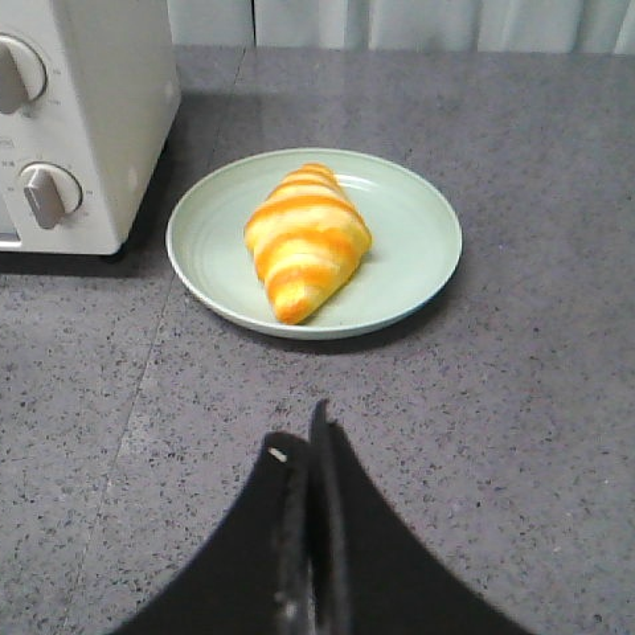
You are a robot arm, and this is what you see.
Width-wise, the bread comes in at 7 centimetres.
